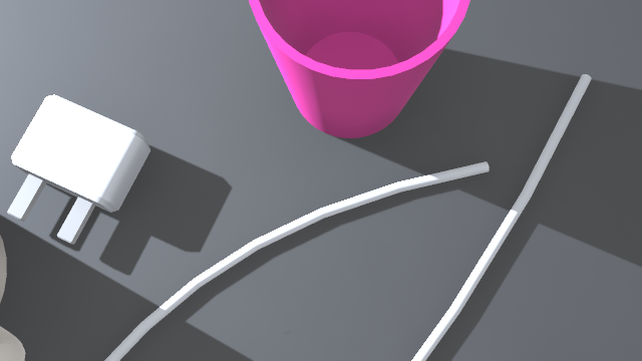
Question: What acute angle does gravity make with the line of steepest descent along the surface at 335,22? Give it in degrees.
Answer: approximately 7°

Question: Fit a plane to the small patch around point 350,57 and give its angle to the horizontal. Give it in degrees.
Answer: approximately 0°

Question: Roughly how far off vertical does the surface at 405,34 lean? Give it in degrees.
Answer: approximately 7°

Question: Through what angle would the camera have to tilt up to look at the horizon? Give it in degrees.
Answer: approximately 75°

